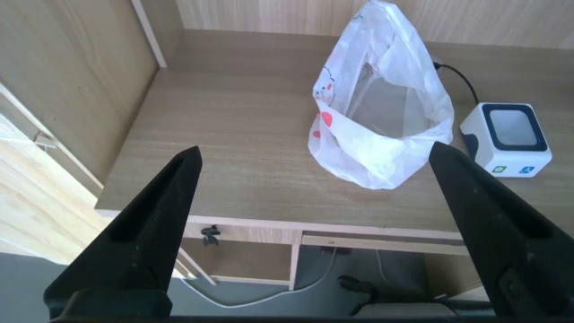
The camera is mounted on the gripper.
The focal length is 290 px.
### am i right that point (327, 33) is further from camera than point (347, 152)
Answer yes or no.
Yes

### How far from the camera would you say point (151, 256) is?
About 8.3 cm

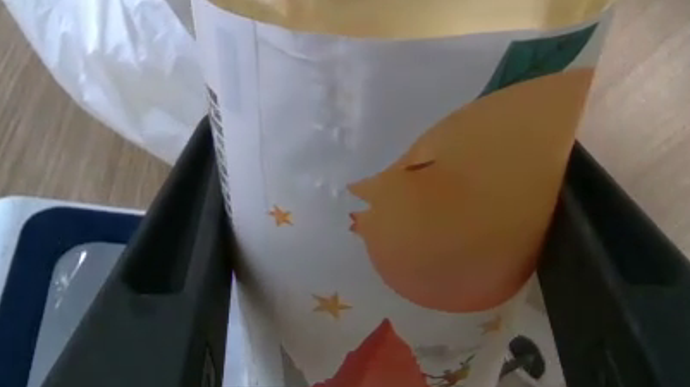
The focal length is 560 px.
### am i right that point (661, 97) is further from camera than point (432, 222)
Answer yes or no.
Yes

### How far from the camera would you say point (637, 30) is?
About 42.4 cm

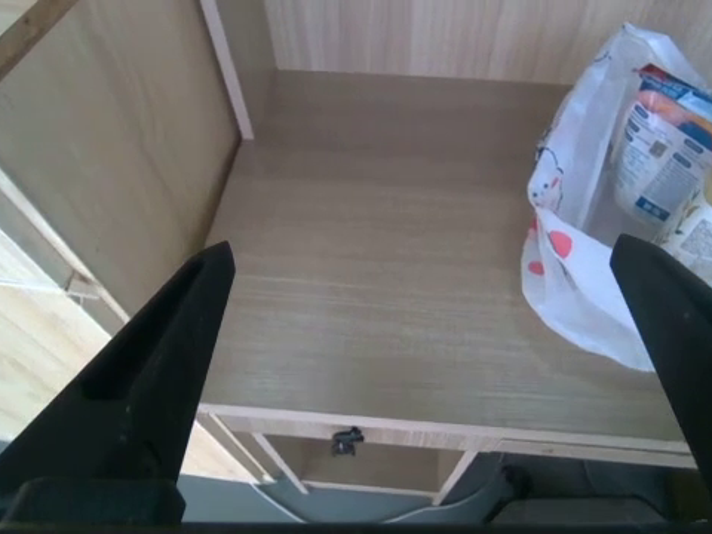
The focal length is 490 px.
### am i right that point (54, 420) is further from camera than point (494, 371)
Answer yes or no.
No

### How far from the camera would you say point (306, 122) is?
About 61.7 cm

